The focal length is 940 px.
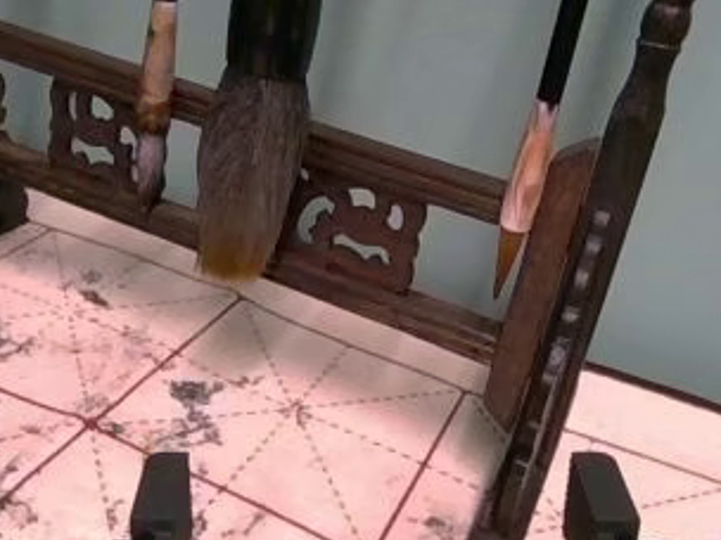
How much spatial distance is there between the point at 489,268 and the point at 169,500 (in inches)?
10.63

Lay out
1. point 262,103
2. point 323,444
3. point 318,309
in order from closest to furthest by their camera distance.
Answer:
point 262,103, point 323,444, point 318,309

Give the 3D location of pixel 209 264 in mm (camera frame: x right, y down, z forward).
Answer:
(-47, -2, 292)

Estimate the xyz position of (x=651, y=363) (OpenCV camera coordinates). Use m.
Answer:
(0.121, 0.039, 0.399)

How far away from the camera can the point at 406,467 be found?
31.8 cm

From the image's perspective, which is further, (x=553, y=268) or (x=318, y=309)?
(x=318, y=309)

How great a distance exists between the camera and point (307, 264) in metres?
0.305

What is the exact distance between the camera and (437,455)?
327 millimetres

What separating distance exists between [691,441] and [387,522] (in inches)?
5.11

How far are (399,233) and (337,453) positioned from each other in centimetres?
8.0

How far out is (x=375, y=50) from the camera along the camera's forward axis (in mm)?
385

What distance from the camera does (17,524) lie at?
0.884ft

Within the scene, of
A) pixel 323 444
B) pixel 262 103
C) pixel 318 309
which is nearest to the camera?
pixel 262 103

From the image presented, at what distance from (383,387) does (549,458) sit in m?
0.093

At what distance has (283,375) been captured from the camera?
35.1cm

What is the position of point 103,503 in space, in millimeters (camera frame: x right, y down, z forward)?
(-76, 69, 282)

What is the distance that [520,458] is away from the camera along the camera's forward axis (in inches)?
10.50

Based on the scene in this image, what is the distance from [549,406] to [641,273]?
0.140 metres

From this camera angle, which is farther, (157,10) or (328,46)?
(328,46)

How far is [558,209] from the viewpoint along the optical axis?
0.260 metres

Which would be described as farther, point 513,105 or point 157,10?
point 513,105

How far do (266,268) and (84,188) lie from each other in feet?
0.256

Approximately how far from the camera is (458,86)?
0.379 metres
